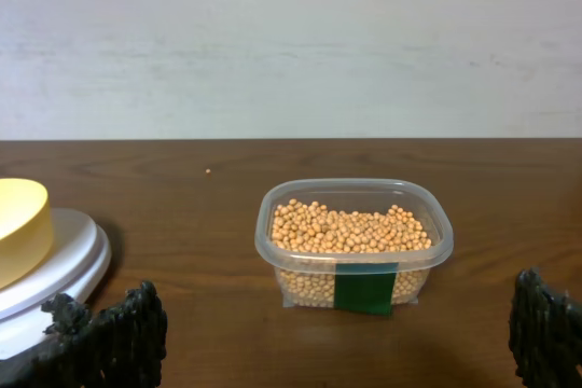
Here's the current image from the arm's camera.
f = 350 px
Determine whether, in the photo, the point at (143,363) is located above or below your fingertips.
Below
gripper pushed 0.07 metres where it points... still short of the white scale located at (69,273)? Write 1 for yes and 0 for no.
1
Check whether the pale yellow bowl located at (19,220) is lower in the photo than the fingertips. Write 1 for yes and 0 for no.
0
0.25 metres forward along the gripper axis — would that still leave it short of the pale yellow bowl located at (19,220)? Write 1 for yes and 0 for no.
0
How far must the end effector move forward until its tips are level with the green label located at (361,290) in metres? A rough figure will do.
0.15 metres
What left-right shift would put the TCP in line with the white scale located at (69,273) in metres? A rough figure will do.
0.22 metres to the left
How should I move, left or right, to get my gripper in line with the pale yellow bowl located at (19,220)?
Left
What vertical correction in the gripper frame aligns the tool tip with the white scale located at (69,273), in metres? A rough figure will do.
0.11 metres down
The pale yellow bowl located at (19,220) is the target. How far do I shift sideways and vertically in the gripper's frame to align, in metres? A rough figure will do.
0.24 metres to the left, then 0.06 metres down
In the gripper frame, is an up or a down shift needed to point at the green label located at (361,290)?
Down
